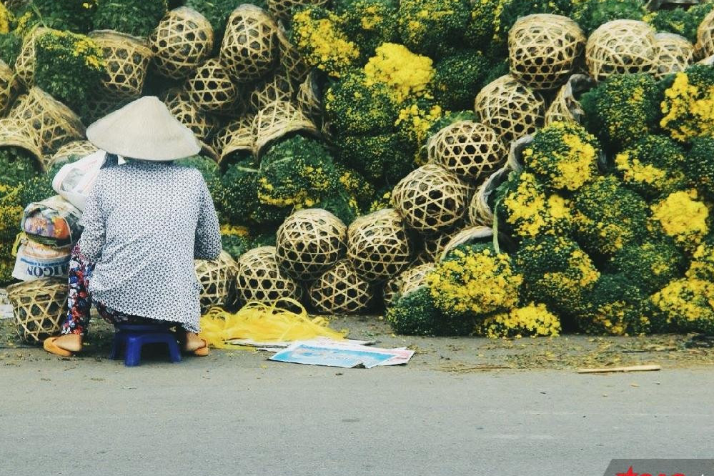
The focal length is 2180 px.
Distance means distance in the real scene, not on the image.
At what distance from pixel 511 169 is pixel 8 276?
4.01 m

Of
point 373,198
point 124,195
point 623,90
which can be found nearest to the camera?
point 124,195

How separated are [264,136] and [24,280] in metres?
3.84

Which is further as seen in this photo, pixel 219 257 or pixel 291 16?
pixel 291 16

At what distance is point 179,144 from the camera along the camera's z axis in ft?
39.3

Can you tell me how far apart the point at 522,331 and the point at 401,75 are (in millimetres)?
3491

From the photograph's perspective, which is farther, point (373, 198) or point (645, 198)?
point (373, 198)

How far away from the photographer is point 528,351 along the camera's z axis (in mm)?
12571

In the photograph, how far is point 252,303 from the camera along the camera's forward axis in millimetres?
14700

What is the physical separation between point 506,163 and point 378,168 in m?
1.45

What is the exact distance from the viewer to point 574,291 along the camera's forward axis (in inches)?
523

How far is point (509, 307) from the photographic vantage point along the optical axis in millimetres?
13437

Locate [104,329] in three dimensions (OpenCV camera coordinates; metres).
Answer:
(-1.62, 0.59, 13.93)

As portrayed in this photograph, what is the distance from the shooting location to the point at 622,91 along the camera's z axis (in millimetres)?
13797

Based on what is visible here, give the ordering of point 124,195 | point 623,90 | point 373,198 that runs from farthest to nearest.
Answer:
point 373,198 → point 623,90 → point 124,195

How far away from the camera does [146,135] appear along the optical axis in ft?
38.9

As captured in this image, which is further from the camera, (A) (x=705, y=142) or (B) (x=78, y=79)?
(B) (x=78, y=79)

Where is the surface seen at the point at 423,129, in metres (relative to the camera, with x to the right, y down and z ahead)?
(0.49, -0.79, 15.92)

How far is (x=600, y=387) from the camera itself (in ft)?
35.1

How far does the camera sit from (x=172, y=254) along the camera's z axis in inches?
463

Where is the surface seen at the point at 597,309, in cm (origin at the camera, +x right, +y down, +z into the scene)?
(148, 44, 1336)

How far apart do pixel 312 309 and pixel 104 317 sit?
11.3ft

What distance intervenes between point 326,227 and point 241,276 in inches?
27.5
